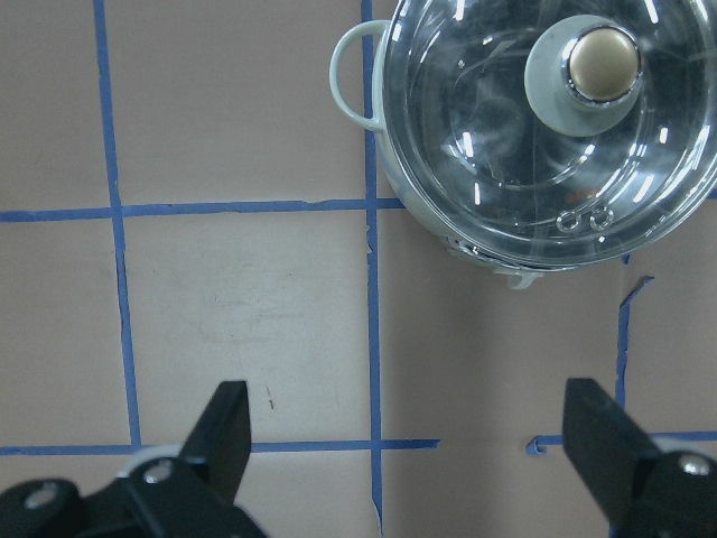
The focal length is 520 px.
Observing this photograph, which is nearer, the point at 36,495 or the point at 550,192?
the point at 36,495

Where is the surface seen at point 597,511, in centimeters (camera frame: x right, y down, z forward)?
(22.9, 24.4, 52.1)

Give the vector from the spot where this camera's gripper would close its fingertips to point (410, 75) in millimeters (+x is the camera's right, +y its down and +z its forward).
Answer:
(18, -169, 197)

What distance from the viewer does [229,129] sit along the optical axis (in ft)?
1.566

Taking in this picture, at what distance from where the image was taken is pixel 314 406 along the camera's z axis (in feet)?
1.669

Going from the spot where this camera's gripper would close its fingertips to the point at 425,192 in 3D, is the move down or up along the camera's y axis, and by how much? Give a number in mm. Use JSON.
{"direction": "up", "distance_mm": 89}

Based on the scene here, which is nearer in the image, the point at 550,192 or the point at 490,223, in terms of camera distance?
the point at 490,223

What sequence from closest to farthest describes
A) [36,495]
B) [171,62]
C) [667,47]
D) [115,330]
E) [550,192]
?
1. [36,495]
2. [667,47]
3. [550,192]
4. [171,62]
5. [115,330]

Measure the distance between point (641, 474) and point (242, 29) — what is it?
1.545 feet

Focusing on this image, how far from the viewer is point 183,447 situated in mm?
112

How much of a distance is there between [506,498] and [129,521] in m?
0.499

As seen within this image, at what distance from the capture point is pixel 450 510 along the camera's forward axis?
521 millimetres

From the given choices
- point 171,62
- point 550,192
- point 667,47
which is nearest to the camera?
point 667,47

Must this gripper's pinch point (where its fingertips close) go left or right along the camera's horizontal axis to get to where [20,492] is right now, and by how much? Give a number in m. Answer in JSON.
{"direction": "left", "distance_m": 0.073}

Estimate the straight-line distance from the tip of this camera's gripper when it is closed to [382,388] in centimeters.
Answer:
35.6

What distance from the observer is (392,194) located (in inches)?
19.01

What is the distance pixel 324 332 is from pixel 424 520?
0.707 ft

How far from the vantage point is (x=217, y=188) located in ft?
1.587

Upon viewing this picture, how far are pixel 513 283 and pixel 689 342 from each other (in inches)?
8.96

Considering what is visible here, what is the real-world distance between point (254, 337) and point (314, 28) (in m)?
0.288

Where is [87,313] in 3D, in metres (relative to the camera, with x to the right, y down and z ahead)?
(-0.267, 0.044, 0.499)

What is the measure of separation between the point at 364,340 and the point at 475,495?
0.632ft

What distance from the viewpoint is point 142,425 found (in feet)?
1.680

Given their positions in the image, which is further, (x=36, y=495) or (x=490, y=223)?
(x=490, y=223)

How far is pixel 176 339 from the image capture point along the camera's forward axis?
50.1 cm

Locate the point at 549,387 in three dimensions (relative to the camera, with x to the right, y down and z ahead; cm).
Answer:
(17.5, 11.6, 50.5)

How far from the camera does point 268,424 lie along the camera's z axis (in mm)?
511
